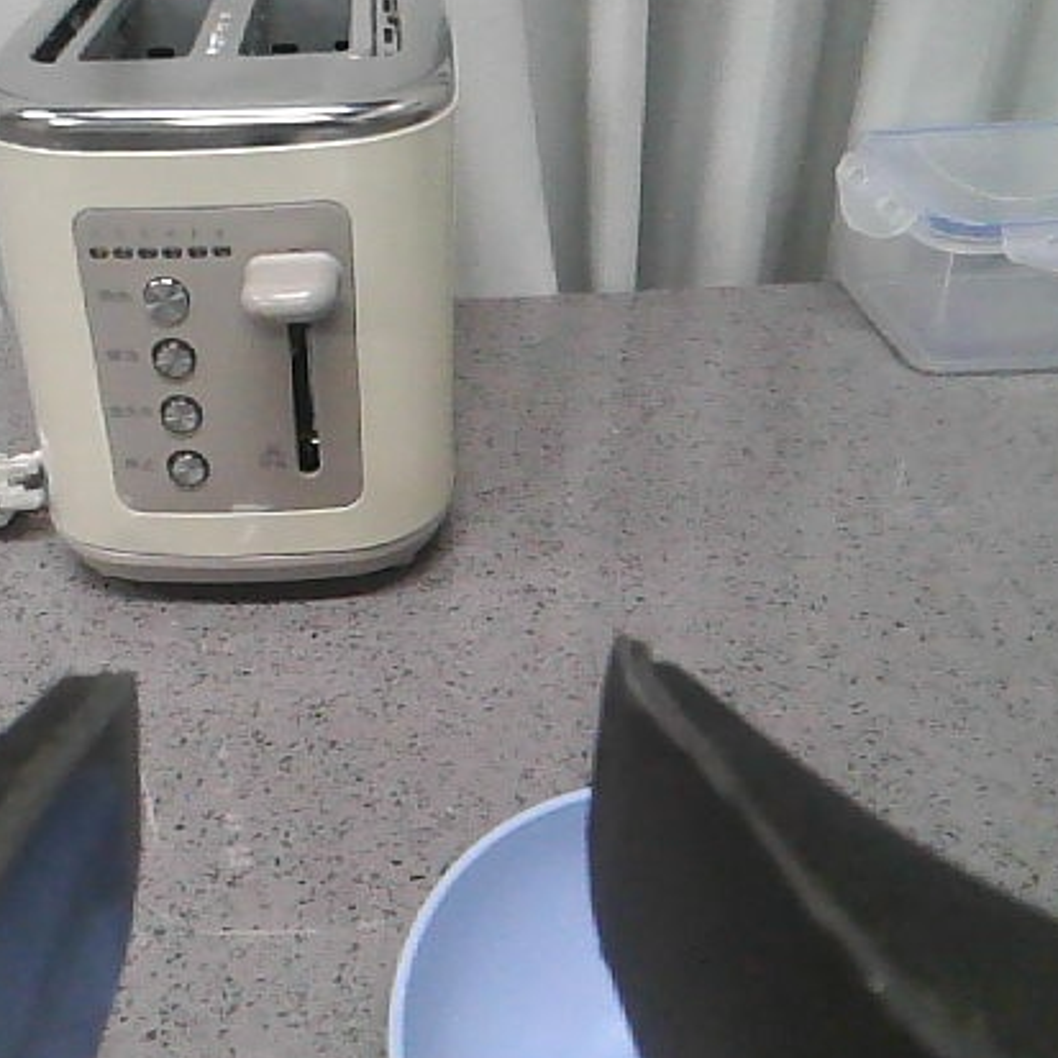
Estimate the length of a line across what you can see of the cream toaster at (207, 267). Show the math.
True size ≈ 14.2 cm
Edges: (3, 277), (451, 257)
Size in the image = sqrt((451 - 3)^2 + (277 - 257)^2) = 448 px
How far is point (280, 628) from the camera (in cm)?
44.4
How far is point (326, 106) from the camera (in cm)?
36.0
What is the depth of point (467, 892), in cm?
28.5
